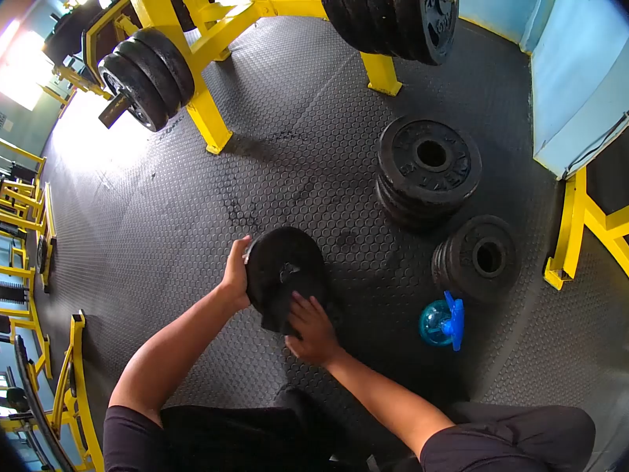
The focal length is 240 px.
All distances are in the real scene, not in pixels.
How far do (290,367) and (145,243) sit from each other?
0.635m

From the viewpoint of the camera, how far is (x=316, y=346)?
0.422 metres

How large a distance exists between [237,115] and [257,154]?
19.4 cm

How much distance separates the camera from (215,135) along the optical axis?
0.633 m

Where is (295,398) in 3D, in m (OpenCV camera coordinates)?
(-0.051, 0.396, 0.494)

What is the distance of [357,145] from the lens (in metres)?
0.593

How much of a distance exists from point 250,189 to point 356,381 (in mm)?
530

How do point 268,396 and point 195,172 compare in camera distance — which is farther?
point 195,172

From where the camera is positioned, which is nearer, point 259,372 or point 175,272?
point 259,372

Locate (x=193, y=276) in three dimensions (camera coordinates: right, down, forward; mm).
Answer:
(-348, 114, 629)

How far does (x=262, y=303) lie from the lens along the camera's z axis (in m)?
0.427

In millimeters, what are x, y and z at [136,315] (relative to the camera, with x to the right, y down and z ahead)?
(-635, 278, 657)

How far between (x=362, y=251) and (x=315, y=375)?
0.317 metres

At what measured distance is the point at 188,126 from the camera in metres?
0.752

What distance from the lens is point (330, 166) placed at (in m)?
0.598

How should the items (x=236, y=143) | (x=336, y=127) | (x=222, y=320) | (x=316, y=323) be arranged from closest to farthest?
(x=222, y=320), (x=316, y=323), (x=336, y=127), (x=236, y=143)

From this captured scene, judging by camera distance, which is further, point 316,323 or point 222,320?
point 316,323

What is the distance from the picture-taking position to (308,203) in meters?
0.591

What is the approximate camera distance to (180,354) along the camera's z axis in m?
0.278

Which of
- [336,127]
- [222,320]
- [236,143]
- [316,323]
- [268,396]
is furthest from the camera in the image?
[236,143]

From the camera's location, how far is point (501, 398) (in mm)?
384

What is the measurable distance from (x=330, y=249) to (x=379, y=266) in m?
0.119

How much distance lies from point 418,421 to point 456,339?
0.151 metres
